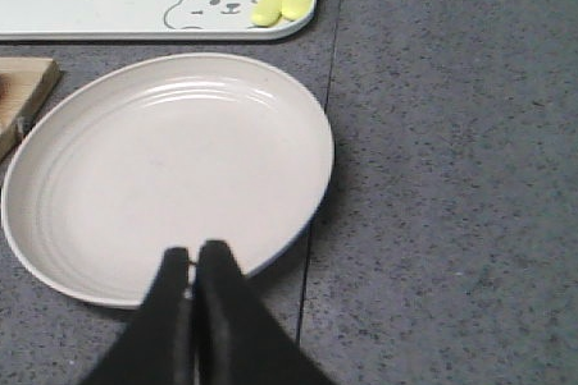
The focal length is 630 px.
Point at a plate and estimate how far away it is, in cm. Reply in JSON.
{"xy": [186, 150], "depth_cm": 40.3}
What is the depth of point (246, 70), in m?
0.421
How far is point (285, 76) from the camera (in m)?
0.397
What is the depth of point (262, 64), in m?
0.411
